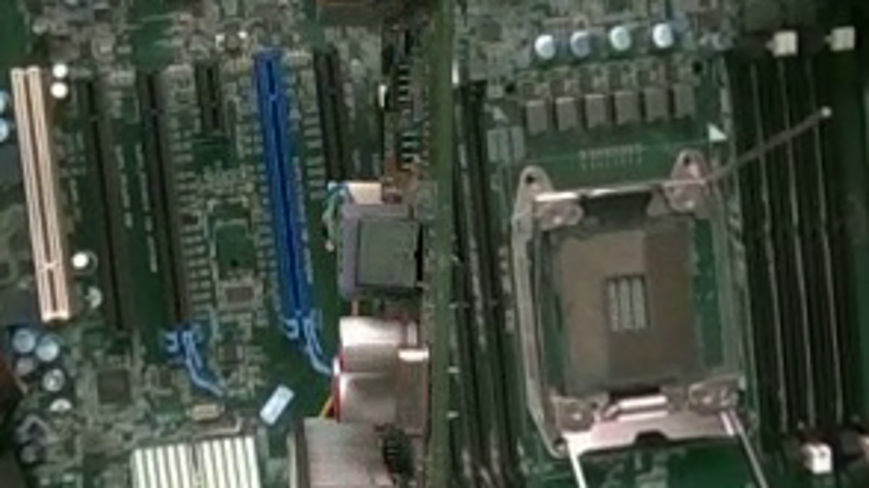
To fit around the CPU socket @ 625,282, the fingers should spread 7.7 centimeters.
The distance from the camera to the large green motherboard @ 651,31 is 40.3 centimeters.
